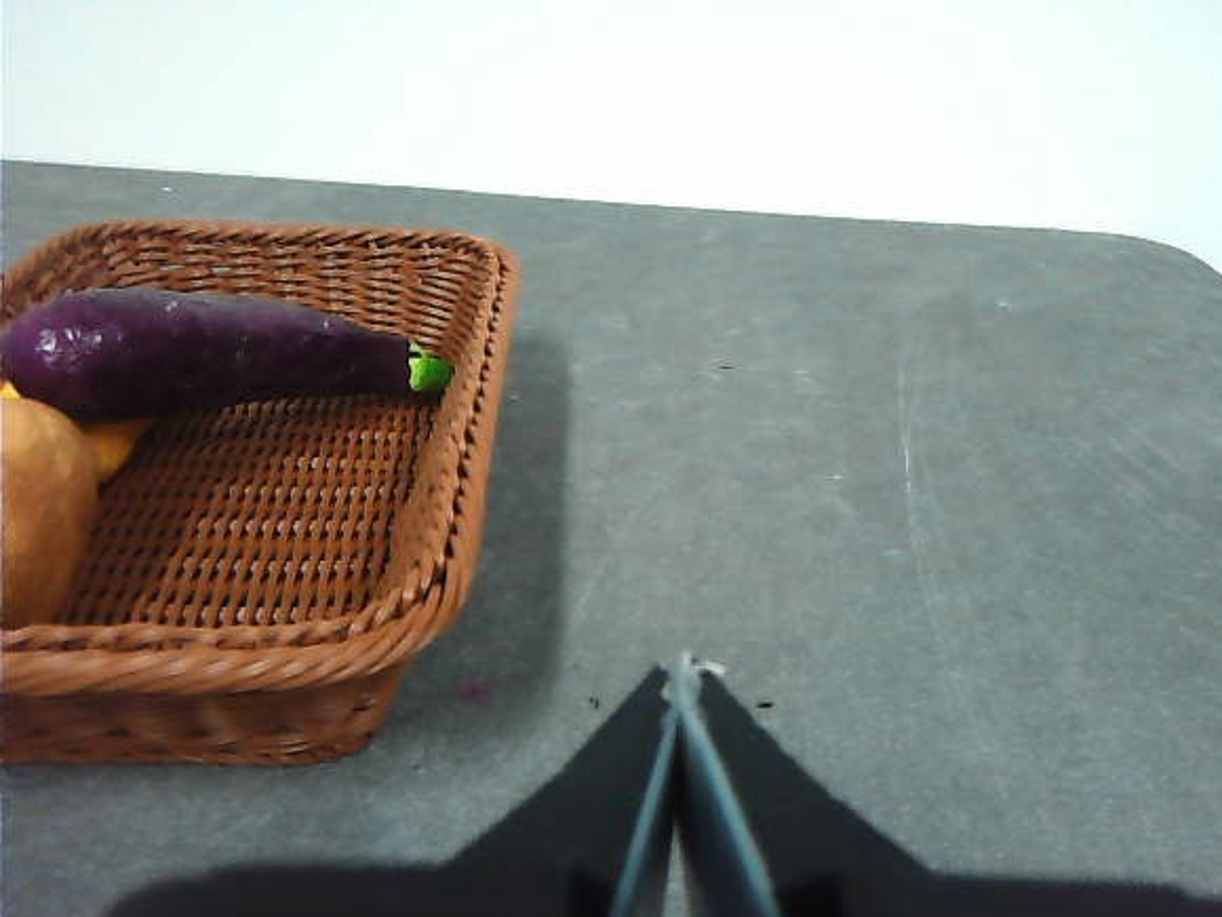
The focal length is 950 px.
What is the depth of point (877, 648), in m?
0.32
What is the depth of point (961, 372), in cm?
51.2
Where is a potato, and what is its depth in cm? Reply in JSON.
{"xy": [49, 469], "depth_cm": 25.4}
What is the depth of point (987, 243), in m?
0.71
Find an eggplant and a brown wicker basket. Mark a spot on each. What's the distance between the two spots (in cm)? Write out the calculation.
Eggplant: pixel (100, 353), depth ~ 28.2 cm
Brown wicker basket: pixel (283, 549), depth ~ 31.8 cm
Difference in the image plane ~ 7.1 cm
Depth difference = 31.8 - 28.2 = 3.6 cm
Distance = sqrt(difference in the image plane**2 + depth difference**2) = sqrt(7.1**2 + 3.6**2) = 8.0 cm
